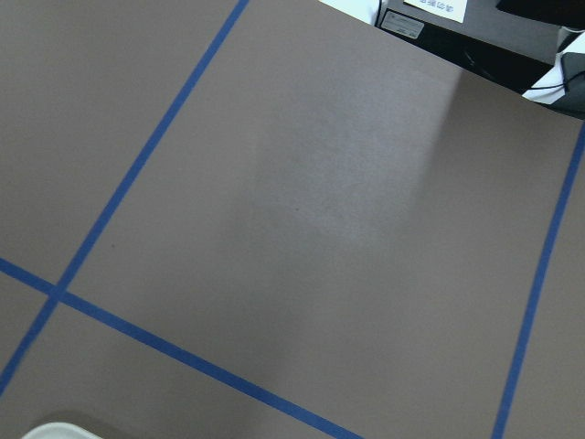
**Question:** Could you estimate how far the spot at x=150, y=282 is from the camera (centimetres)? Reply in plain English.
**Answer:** Along the camera's viewing axis, the spot at x=150, y=282 is 37.7cm out.

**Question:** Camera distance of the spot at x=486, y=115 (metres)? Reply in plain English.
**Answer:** Relative to the camera, the spot at x=486, y=115 sits at a depth of 0.455m.

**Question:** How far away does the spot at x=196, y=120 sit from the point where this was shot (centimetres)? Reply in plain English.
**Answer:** The z-distance from the camera to the spot at x=196, y=120 is 42.3cm.

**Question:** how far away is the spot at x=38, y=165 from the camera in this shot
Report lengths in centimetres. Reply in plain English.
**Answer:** The spot at x=38, y=165 has a depth from the camera of 39.6cm.

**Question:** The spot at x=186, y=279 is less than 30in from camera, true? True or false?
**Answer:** true

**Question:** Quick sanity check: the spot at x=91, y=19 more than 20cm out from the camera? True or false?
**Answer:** true

